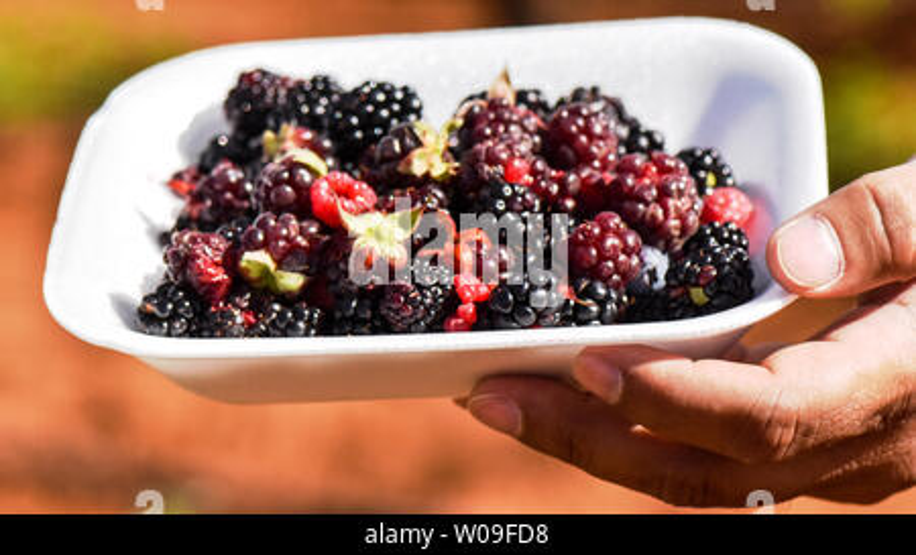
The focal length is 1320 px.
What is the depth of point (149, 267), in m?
0.329
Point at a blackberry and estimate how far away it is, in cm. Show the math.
Position in the image: (656, 198)
Edge pixels: (623, 157), (687, 238)
Size in pixels = sqrt((687 - 623)^2 + (238 - 157)^2) = 103 px
Real size ≈ 2.4 cm
Depth = focal length * real size / size in pixels = 1320 * 2.4 / 103 = 30.8 cm
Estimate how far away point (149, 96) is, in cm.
35.1
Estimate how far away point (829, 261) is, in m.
0.289
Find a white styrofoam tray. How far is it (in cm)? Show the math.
Position in the image: (442, 68)
Edge pixels: (51, 263), (821, 110)
Size in pixels = sqrt((821 - 51)^2 + (263 - 110)^2) = 785 px
Real size ≈ 20.1 cm
Depth = focal length * real size / size in pixels = 1320 * 20.1 / 785 = 33.8 cm
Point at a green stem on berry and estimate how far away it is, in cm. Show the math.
Position in the image: (269, 273)
Edge pixels: (241, 261), (300, 289)
Size in pixels = sqrt((300 - 241)^2 + (289 - 261)^2) = 65 px
Real size ≈ 1.5 cm
Depth = focal length * real size / size in pixels = 1320 * 1.5 / 65 = 30.5 cm
